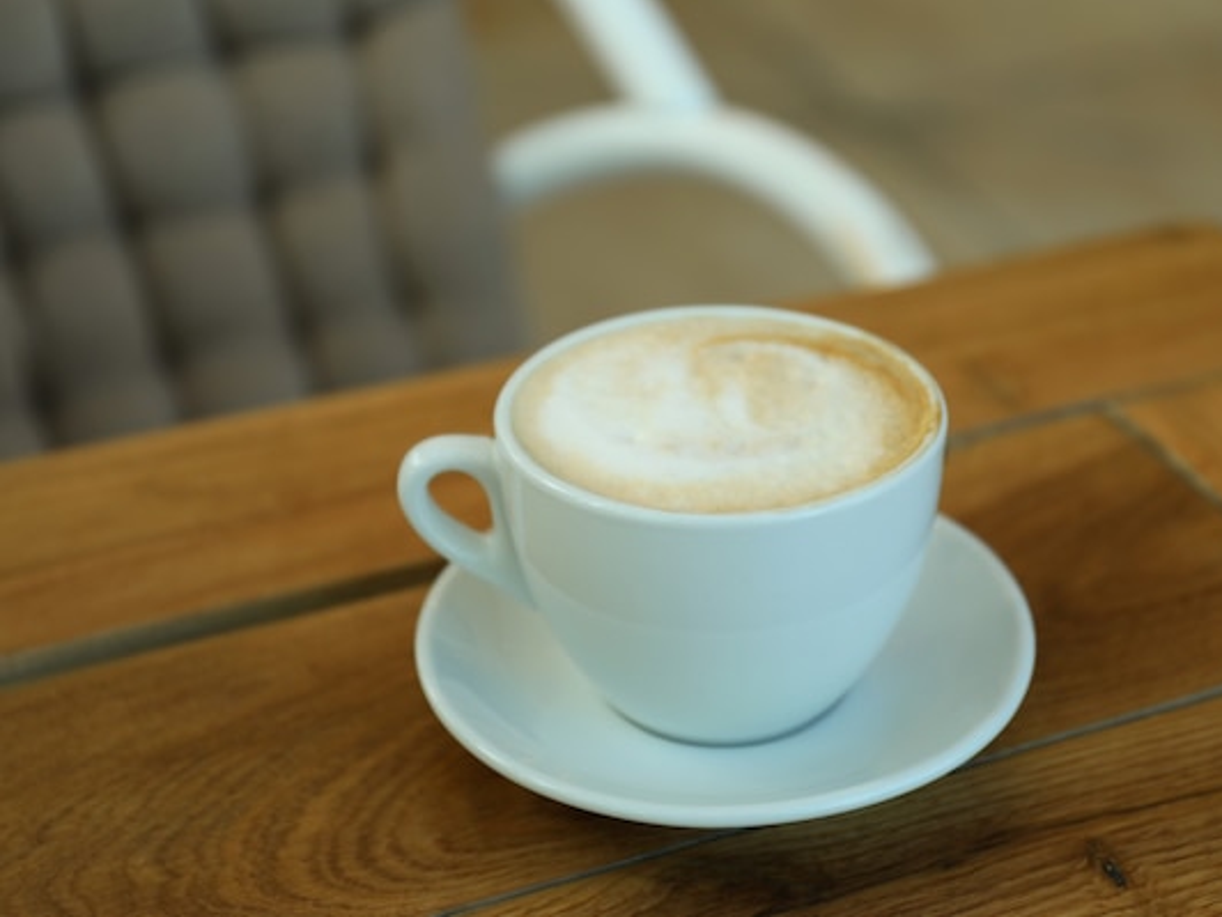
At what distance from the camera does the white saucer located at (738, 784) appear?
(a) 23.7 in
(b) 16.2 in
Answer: (a)
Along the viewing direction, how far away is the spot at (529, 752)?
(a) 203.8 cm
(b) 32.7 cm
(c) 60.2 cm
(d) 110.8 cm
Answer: (c)
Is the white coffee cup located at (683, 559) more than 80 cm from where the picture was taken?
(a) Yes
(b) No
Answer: (b)
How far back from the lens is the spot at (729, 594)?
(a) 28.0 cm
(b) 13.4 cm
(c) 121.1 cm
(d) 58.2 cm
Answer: (d)
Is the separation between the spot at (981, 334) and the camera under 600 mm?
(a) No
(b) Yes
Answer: (a)
